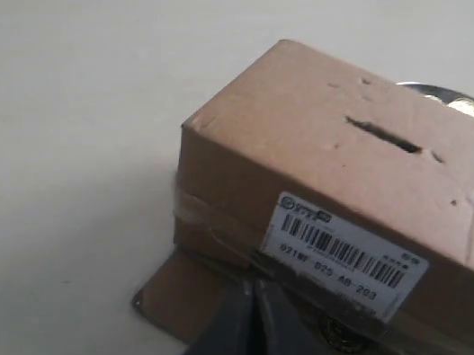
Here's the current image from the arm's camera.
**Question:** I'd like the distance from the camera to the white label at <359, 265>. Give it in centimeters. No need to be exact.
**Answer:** About 22 centimeters.

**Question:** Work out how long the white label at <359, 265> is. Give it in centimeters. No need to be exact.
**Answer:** About 8 centimeters.

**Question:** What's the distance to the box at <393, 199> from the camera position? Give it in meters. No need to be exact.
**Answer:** Roughly 0.22 meters.

